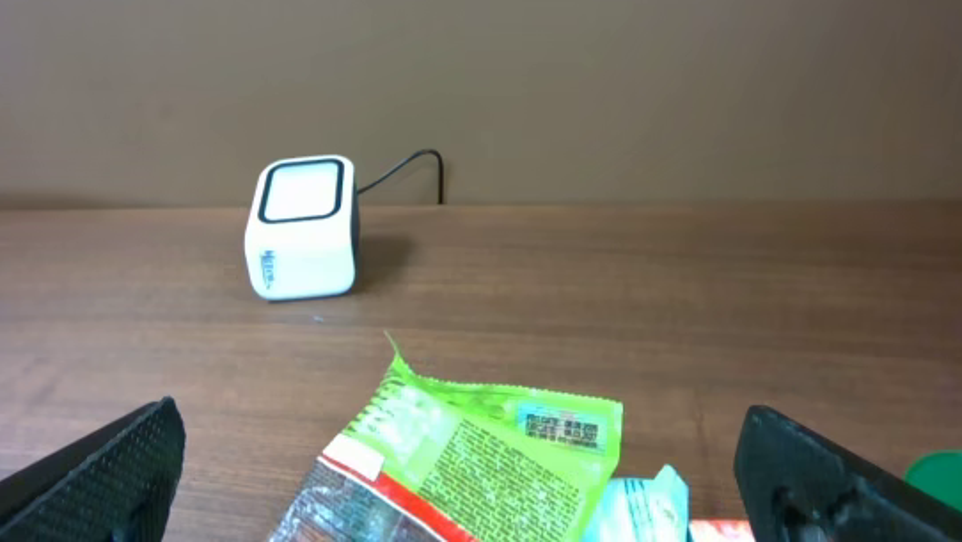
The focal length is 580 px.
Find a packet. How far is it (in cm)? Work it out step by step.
Pixel: (462, 461)
Opposite edges: (327, 446), (618, 446)
Size in the image = 618 − 327 = 291 px
True size ≈ 13.2 cm
Depth = focal length × true size ÷ size in the image = 580 × 13.2 ÷ 291 = 26.3 cm
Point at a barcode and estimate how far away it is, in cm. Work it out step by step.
Pixel: (568, 432)
Opposite edges: (526, 424), (596, 436)
Size in the image = √((596 − 526)² + (436 − 424)²) = 71 px
True size ≈ 3.0 cm
Depth = focal length × true size ÷ size in the image = 580 × 3.0 ÷ 71 = 24.5 cm
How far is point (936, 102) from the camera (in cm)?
52.1
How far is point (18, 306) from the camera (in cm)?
52.3
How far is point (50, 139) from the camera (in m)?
0.698
